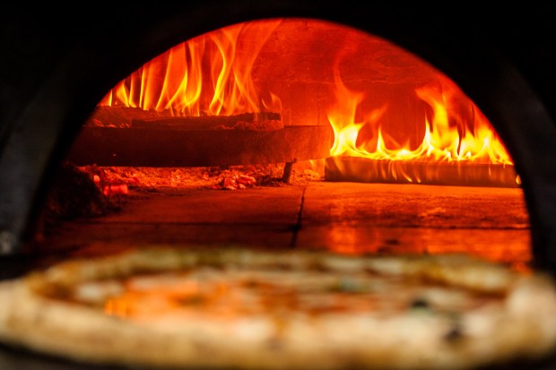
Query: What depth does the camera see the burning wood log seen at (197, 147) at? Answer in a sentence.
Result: The depth of the burning wood log seen at (197, 147) is 4.9 feet.
